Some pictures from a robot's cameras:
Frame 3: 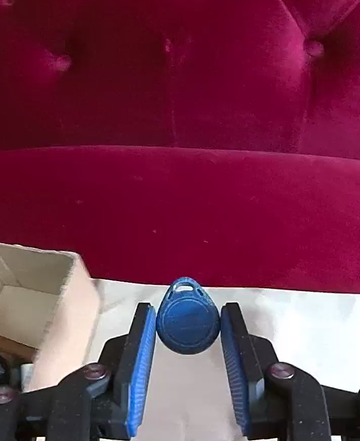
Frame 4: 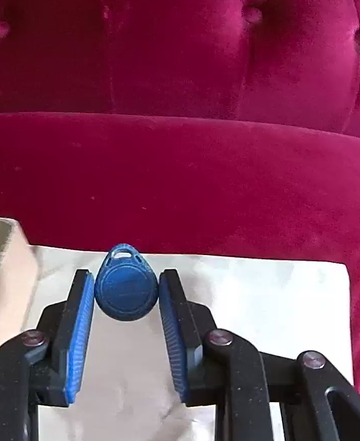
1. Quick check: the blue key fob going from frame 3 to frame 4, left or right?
Left
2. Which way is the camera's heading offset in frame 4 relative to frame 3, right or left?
Right
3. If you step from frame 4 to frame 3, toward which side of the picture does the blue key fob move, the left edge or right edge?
Right edge
